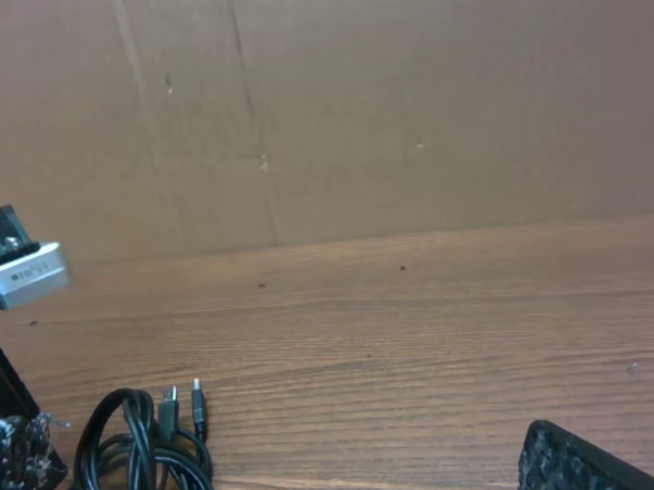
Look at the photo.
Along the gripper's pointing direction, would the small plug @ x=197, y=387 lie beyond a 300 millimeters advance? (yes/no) No
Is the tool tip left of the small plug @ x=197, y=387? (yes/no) No
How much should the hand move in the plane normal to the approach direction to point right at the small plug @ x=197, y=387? Left: 74 millimeters, down: 176 millimeters
